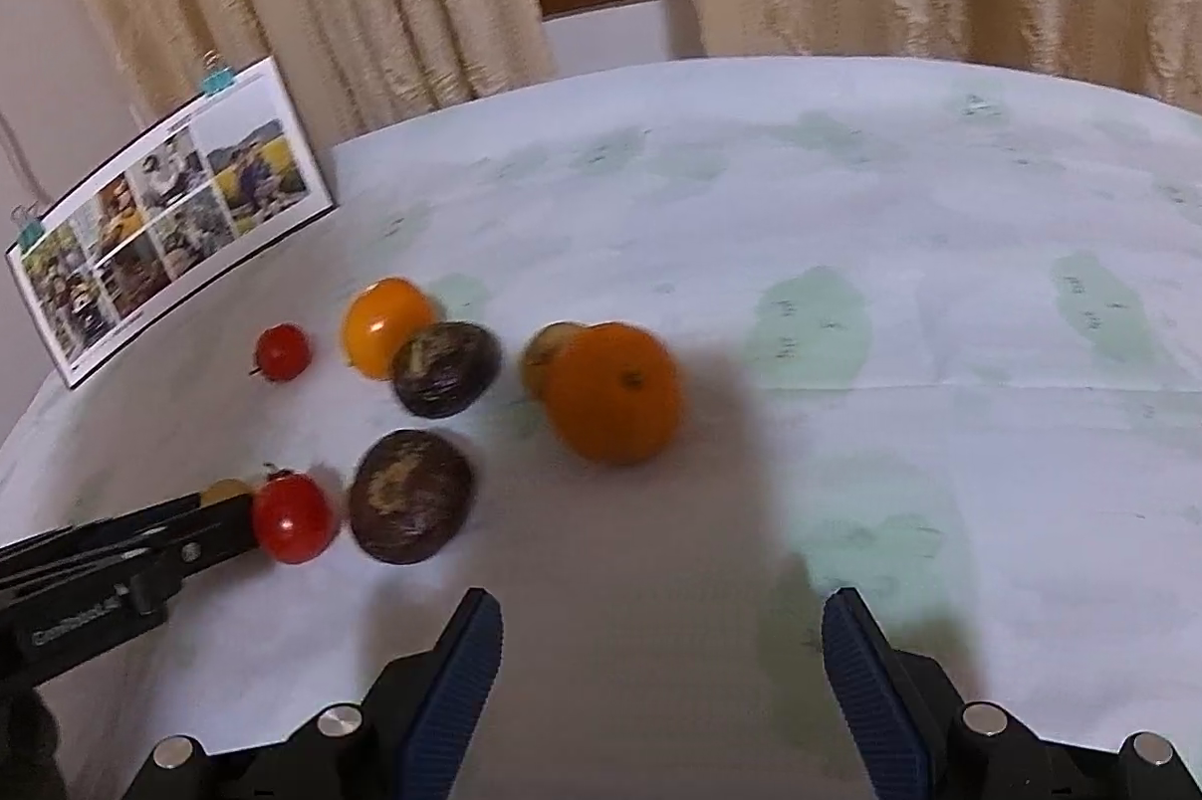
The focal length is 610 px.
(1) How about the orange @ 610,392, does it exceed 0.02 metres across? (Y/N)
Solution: Y
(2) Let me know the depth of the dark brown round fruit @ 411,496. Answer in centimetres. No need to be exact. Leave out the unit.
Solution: 16
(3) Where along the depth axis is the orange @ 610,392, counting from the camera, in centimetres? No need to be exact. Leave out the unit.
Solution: 16
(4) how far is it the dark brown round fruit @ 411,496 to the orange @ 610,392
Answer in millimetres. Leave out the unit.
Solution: 63
